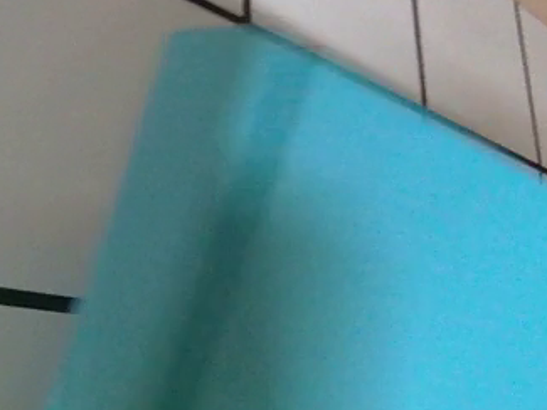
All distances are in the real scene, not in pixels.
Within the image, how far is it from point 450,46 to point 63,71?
0.206 metres

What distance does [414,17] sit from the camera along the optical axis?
30.5 cm

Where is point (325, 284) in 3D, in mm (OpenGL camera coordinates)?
(8, -13, -108)

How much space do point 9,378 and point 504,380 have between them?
0.105 metres

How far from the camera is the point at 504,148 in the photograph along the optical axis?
0.333 metres

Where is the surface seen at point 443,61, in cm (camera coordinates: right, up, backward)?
(7.5, 6.4, -31.1)

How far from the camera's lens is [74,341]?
0.478 feet

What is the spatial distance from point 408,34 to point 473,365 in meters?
0.191

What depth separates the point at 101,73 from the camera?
0.176m

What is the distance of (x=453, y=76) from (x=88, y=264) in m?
0.213

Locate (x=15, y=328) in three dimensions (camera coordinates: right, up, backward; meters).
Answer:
(-0.057, -0.027, -0.141)

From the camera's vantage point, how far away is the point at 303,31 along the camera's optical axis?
0.798ft

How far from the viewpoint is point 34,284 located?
147mm

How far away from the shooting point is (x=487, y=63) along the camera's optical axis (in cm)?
34.2

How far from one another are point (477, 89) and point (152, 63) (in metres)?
0.190

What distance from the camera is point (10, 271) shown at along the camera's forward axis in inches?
5.65

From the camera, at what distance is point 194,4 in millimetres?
207
